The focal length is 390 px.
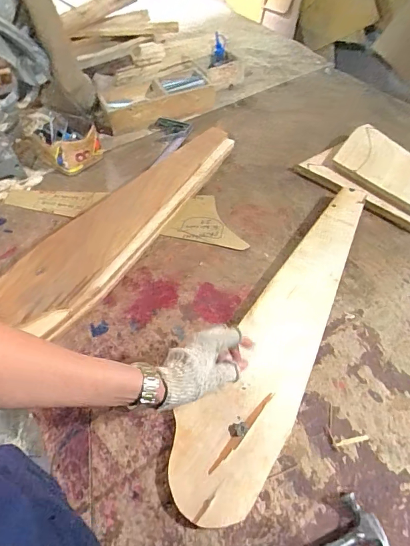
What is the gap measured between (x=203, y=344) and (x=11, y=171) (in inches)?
26.85

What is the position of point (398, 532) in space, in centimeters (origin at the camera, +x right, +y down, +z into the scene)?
(23.2, 31.0, 47.3)

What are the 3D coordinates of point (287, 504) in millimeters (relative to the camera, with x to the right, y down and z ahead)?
(104, 292, 497)

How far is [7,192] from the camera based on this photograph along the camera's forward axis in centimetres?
90.8

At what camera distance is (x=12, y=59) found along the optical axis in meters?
0.913

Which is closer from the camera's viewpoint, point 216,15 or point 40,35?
point 40,35

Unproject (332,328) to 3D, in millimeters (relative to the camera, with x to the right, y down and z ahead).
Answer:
(209, 90, 645)

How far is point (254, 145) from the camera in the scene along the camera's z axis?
38.11 inches

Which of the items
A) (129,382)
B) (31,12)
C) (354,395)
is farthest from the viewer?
(31,12)

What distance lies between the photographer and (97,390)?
43.6 centimetres

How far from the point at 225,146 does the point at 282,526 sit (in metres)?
0.731

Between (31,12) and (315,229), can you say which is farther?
(31,12)

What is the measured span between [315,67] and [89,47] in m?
0.673

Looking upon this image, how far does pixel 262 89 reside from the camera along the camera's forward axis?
110.7 centimetres

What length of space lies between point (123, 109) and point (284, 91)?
0.441 m

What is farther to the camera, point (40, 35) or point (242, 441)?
point (40, 35)

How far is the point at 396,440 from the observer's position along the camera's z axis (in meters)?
0.534

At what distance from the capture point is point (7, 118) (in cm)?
100.3

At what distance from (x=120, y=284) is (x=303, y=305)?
33.0 centimetres

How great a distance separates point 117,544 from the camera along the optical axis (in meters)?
0.479

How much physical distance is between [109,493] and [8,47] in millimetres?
935

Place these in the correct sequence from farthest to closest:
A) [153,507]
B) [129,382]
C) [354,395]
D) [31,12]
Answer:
1. [31,12]
2. [354,395]
3. [153,507]
4. [129,382]

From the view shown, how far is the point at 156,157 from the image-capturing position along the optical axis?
949 mm
